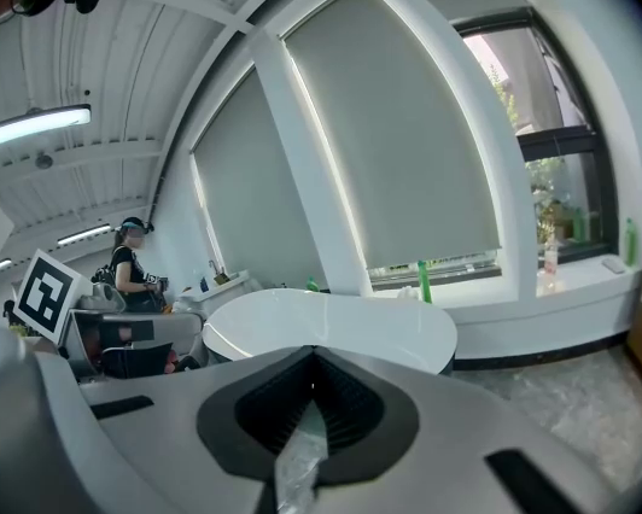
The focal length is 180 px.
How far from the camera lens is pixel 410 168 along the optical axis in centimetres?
83.6

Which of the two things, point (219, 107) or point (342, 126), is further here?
point (219, 107)

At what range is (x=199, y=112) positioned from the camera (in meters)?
1.316

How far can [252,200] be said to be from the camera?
1454 mm

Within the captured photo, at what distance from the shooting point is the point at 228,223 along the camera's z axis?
173.8 cm

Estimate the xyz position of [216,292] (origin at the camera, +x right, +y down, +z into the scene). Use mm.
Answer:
(-800, 273, 1259)

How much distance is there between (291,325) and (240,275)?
2.196 feet

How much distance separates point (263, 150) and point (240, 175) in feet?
1.166

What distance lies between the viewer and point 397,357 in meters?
0.817

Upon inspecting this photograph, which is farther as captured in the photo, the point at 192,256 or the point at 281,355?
the point at 192,256

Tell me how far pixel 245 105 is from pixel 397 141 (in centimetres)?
129.1

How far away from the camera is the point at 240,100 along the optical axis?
1216mm

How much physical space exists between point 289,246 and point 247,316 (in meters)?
0.592

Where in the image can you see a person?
[132,272]

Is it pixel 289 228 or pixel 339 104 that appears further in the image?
pixel 289 228

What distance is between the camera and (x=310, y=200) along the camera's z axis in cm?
102.1

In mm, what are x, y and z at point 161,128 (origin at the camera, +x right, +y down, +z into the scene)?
(-1857, -1537, 1433)

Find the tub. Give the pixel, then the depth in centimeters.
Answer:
[334, 322], 105.3 centimeters

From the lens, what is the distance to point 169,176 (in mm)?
2017
